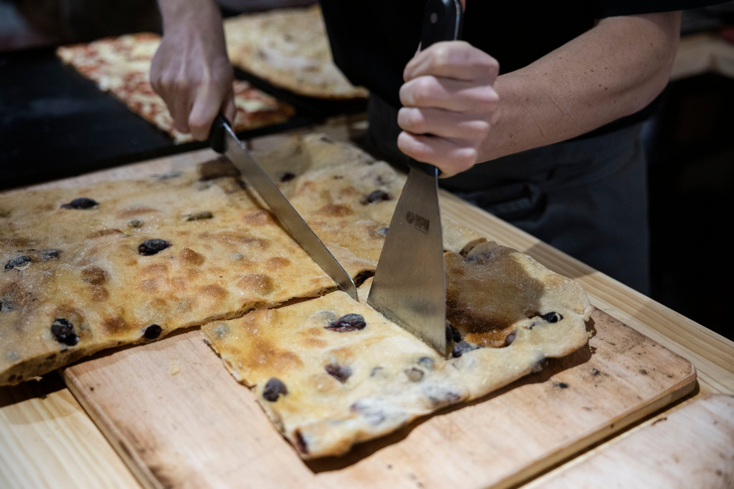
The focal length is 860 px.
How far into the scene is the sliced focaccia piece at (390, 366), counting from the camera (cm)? approx. 58 centimetres
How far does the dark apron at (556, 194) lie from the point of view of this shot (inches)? approx. 34 inches
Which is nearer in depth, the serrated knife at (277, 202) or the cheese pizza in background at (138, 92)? the serrated knife
